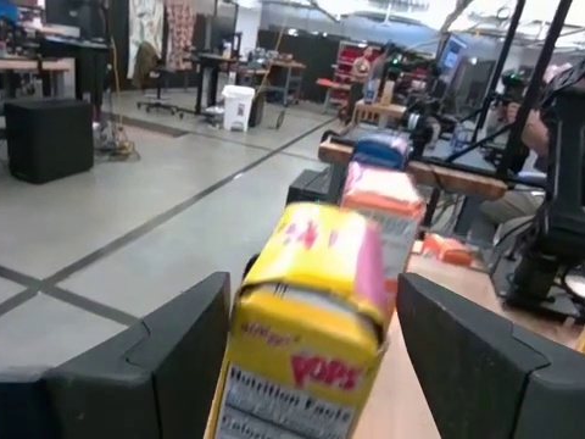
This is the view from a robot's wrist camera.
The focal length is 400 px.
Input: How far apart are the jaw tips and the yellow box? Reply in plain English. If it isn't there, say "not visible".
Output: Roughly 2.2 centimeters.
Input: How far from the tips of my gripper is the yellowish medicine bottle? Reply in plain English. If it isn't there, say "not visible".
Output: not visible
